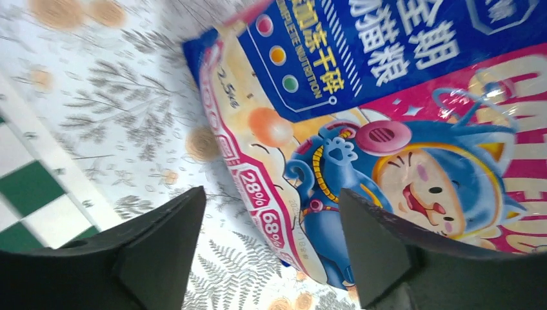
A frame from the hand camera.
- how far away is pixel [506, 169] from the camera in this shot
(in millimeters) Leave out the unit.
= 156
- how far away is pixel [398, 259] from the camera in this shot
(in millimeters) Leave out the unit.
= 79
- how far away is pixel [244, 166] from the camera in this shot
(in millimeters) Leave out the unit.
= 255
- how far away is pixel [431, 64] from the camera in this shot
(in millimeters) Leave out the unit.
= 150
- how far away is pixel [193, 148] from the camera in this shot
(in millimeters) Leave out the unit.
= 312
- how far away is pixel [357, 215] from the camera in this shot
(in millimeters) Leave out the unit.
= 119
